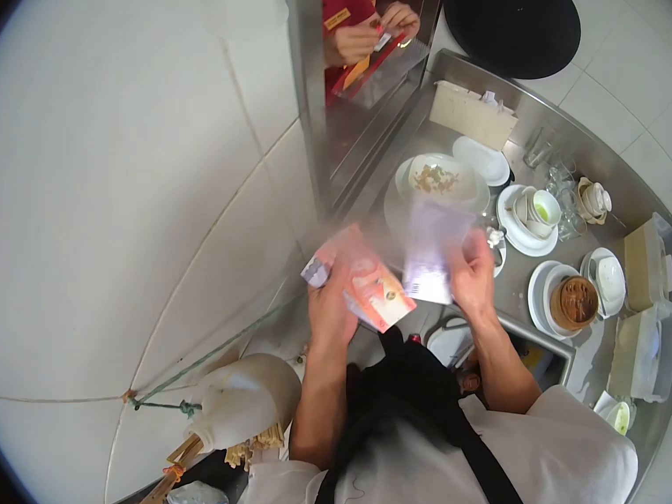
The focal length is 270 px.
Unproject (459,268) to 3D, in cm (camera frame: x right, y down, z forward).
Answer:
(15.8, 2.2, 32.6)

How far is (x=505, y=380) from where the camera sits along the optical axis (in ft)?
0.99

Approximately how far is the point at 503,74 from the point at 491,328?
0.78m

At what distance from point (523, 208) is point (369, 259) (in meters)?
0.54

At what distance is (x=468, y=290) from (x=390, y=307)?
0.12 metres

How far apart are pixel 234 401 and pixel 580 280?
0.85m

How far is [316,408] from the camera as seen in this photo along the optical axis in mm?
345

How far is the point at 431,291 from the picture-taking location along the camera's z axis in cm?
36.3

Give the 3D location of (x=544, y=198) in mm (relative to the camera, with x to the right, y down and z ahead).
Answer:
(591, -150, 598)

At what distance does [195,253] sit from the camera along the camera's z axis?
243 mm

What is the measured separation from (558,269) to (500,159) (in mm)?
372

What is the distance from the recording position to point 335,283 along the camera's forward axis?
0.34 m

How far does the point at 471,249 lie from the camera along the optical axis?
1.114 feet

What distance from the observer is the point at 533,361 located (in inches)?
31.80

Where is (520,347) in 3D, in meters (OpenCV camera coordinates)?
(0.715, 0.389, 0.845)

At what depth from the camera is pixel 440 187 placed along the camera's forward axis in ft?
1.85

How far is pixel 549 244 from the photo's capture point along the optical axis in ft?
2.00
